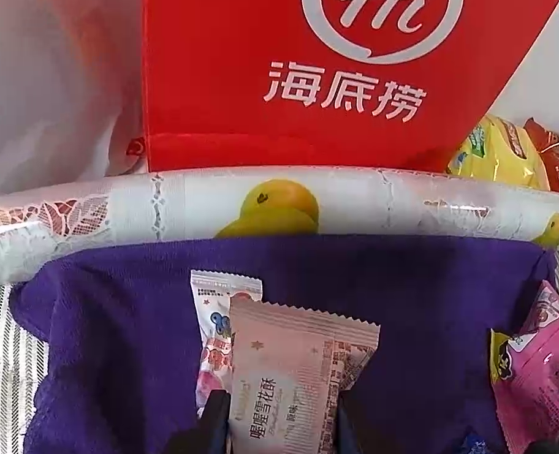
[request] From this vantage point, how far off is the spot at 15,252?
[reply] 15.3 cm
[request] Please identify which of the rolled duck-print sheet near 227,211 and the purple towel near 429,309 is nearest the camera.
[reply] the rolled duck-print sheet
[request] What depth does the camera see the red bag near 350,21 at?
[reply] 16.9 cm
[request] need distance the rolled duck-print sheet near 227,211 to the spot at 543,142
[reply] 41.3 cm
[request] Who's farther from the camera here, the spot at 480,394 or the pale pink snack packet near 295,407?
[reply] the spot at 480,394
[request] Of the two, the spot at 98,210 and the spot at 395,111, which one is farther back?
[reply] the spot at 395,111
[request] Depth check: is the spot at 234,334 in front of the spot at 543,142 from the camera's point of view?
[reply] yes
